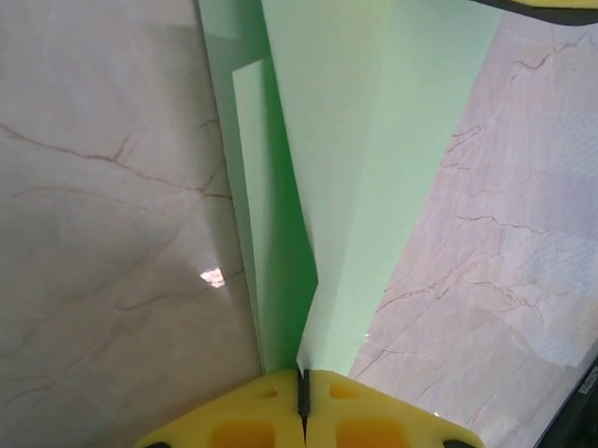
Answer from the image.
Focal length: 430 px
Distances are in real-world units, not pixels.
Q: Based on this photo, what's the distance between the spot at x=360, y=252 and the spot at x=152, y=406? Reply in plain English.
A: I'd say 5.5cm.
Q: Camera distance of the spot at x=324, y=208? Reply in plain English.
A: The camera is 8.7cm from the spot at x=324, y=208.
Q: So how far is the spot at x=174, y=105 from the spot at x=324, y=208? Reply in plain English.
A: Somewhere around 3.7cm.
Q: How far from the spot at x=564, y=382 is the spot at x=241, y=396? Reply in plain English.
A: My estimate is 31.6cm.
